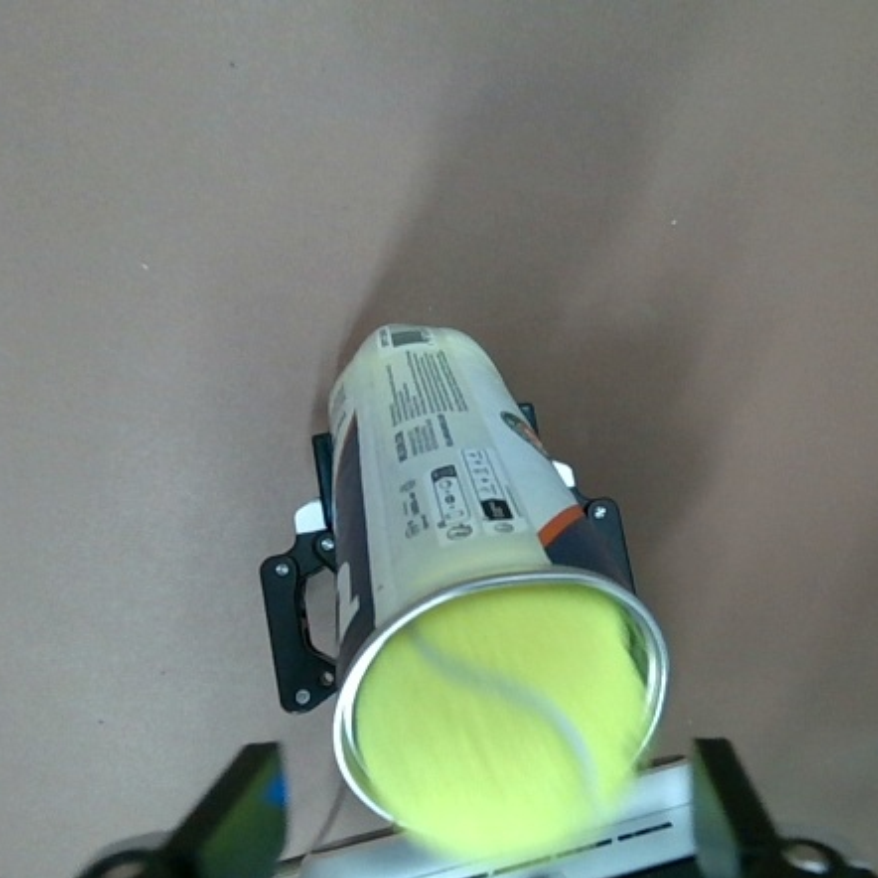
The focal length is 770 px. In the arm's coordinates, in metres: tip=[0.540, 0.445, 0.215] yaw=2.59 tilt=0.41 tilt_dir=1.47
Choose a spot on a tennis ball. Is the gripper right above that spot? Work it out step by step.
Tennis ball: at (501, 726)
Where the gripper would land: (488, 759)
Error right in the image ≈ 0.003 m
Error up in the image ≈ 0.014 m
Image right, in the arm's axes = (cos(yaw), sin(yaw)) = (cos(2.59), sin(2.59)) = (-0.852, 0.524)
Image up, in the arm's axes = (-sin(yaw), cos(yaw)) = (-0.524, -0.852)
Move = error right × image right + error up × image up = 0.003 × (-0.852, 0.524) + 0.014 × (-0.524, -0.852) = (-0.010, -0.010) m
Target = tip + move = (0.540, 0.445) + (-0.010, -0.010) = (0.530, 0.435) m
Length of the move = √((-0.010)² + (-0.010)²) = 0.014 m
Lined up (within 0.02 m)? 0.014 < 0.02, so yes
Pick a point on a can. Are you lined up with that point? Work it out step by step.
Can: at (451, 505)
Where the gripper would land: (488, 759)
Error right in the image ≈ -0.001 m
Error up in the image ≈ 0.042 m
Image right, in the arm's axes = (cos(yaw), sin(yaw)) = (cos(2.59), sin(2.59)) = (-0.852, 0.524)
Image up, in the arm's axes = (-sin(yaw), cos(yaw)) = (-0.524, -0.852)
Move = error right × image right + error up × image up = -0.001 × (-0.852, 0.524) + 0.042 × (-0.524, -0.852) = (-0.021, -0.036) m
Target = tip + move = (0.540, 0.445) + (-0.021, -0.036) = (0.519, 0.409) m
Length of the move = √((-0.021)² + (-0.036)²) = 0.042 m
Lined up (within 0.02 m)? 0.042 ≥ 0.02, so no
